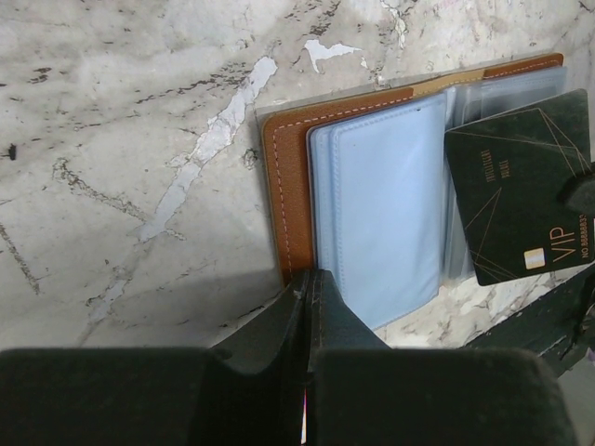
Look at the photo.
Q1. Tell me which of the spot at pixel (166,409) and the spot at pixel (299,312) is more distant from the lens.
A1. the spot at pixel (299,312)

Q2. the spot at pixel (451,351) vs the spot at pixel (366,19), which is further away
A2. the spot at pixel (366,19)

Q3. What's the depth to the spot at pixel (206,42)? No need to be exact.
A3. 11 centimetres

